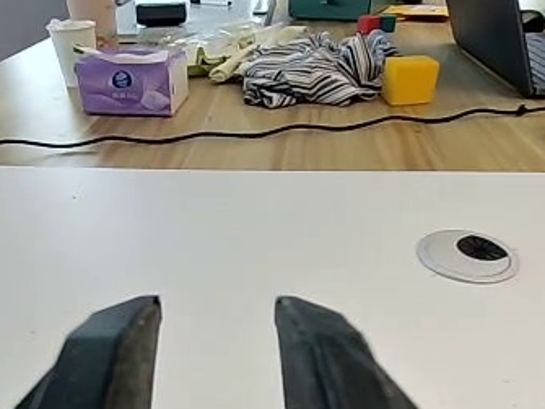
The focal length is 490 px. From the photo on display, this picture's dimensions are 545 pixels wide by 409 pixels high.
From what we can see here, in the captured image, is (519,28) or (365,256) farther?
(519,28)

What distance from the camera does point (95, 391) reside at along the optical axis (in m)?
0.061

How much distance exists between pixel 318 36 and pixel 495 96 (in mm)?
251

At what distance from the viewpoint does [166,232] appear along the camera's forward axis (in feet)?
1.142

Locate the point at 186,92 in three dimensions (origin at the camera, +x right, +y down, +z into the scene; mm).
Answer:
(-116, -148, 664)

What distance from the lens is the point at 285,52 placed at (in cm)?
70.2

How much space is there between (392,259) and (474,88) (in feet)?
1.433

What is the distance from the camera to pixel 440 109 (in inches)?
24.17

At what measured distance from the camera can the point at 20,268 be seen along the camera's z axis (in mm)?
310

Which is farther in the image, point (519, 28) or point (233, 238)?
point (519, 28)

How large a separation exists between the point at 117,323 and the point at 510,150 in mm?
500

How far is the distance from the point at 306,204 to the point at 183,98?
1.081ft

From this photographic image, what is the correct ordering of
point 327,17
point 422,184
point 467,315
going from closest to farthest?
point 467,315, point 422,184, point 327,17

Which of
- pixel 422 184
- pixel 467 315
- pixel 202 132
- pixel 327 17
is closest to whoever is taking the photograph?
pixel 467 315

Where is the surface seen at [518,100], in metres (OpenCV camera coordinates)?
(0.281, -0.117, 0.639)

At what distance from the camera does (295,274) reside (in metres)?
0.308

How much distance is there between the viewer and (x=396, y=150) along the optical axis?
506mm

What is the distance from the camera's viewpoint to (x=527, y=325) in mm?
276

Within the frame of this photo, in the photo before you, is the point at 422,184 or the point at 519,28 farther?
the point at 519,28

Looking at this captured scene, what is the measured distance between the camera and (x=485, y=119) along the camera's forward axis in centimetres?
58.3

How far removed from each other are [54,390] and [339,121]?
543 mm

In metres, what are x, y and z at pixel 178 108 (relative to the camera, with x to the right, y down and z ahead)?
(-0.120, -0.120, 0.626)

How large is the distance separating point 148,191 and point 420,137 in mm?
290
